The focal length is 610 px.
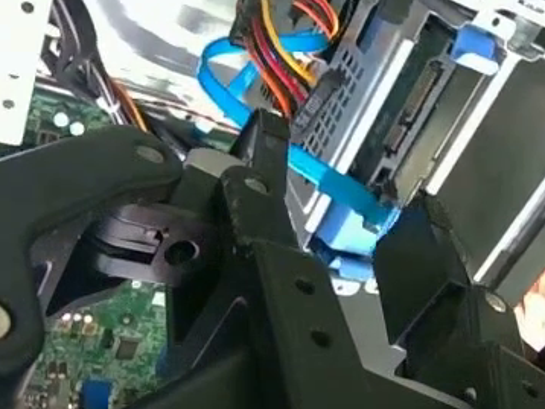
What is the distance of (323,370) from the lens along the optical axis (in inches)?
2.90

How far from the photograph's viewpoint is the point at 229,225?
0.104 metres

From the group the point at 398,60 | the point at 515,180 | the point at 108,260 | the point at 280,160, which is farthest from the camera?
the point at 515,180

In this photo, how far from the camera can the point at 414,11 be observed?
0.218 meters

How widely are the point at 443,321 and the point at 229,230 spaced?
0.168 feet

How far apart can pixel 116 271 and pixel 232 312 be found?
0.088 ft

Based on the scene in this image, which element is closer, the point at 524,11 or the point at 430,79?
the point at 524,11

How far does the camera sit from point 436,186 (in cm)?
24.6

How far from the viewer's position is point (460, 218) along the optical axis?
0.313 meters

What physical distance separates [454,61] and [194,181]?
13.6 cm

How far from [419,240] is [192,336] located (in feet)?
0.204

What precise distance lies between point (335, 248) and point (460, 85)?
81 mm

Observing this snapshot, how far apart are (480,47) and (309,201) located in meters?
0.092

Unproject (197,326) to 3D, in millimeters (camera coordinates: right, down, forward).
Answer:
(-13, 22, 108)

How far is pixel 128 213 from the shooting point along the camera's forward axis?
0.103 metres

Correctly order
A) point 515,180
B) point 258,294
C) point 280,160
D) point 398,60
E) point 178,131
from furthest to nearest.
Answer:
point 178,131, point 515,180, point 398,60, point 280,160, point 258,294

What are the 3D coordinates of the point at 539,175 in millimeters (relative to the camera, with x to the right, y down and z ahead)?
(112, -12, 248)

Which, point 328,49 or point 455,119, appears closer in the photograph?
point 455,119

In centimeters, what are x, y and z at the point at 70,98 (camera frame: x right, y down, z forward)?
(-10.8, -5.7, 32.9)

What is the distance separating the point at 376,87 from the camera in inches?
8.87

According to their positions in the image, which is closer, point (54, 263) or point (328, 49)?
point (54, 263)

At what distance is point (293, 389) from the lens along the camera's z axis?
0.069 m

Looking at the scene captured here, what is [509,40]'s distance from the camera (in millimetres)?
216
